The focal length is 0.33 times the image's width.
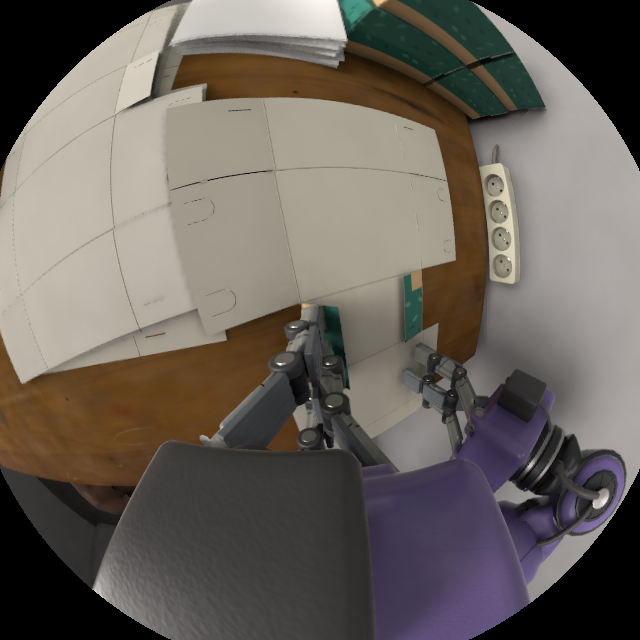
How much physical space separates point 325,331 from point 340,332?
0.047ft

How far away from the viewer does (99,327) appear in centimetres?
9.7

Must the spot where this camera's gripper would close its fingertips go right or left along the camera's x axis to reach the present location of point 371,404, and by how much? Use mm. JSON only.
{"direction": "right", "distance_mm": 60}

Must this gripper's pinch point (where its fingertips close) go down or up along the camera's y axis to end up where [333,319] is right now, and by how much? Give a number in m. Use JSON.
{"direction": "up", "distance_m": 0.030}

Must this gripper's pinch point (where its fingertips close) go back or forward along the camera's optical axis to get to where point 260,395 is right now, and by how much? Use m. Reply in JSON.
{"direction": "back", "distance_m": 0.083}

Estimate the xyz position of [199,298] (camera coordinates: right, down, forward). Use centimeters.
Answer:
(-7.9, -1.4, 12.5)

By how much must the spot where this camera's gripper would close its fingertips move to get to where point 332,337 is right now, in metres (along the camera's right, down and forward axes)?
(0.008, -0.016, 0.005)

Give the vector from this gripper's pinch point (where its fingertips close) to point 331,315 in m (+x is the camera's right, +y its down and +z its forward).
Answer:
(0.007, -0.032, -0.003)

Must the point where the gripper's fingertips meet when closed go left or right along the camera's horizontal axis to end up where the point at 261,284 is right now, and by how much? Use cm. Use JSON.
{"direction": "left", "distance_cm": 4.2}

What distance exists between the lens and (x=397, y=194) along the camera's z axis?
0.169 m

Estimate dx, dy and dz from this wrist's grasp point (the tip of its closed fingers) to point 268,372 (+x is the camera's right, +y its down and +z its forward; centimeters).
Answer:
(-4.4, 1.4, 1.9)

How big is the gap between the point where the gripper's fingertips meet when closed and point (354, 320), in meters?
0.056

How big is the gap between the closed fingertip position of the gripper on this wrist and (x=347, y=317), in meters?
0.051

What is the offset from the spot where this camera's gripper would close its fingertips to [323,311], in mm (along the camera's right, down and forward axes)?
(2, -35, 0)

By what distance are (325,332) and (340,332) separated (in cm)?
1.5

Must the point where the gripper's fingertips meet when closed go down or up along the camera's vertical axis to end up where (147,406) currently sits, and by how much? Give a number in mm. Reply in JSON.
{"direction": "down", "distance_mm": 46}

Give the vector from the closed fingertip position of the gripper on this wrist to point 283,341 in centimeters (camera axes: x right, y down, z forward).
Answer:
(-3.0, -1.2, 1.6)

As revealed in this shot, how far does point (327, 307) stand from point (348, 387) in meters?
0.070

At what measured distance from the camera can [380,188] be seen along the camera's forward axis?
16.1 cm

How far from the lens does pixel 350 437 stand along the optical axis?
0.076 metres
